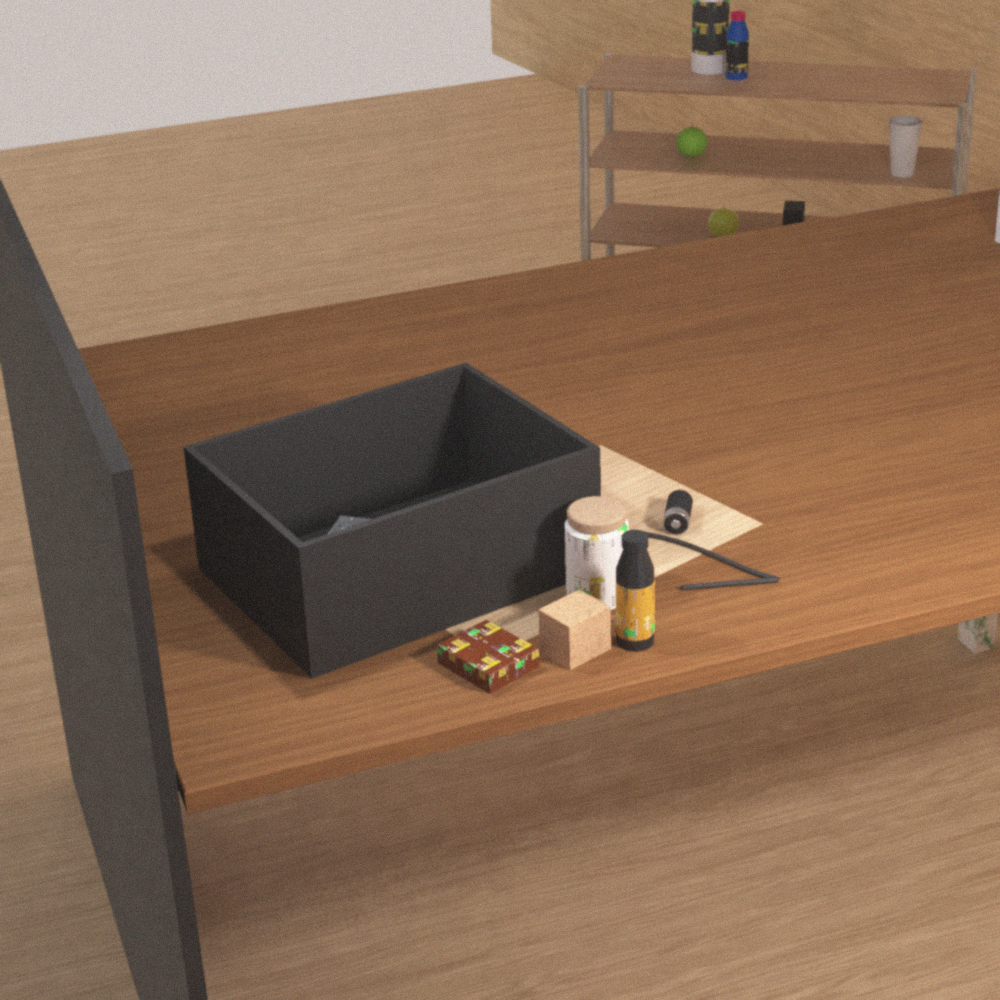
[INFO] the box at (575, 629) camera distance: 2.2 metres
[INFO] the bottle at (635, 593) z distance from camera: 2.2 metres
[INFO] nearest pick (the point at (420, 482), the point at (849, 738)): the point at (420, 482)
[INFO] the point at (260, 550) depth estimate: 2.2 metres
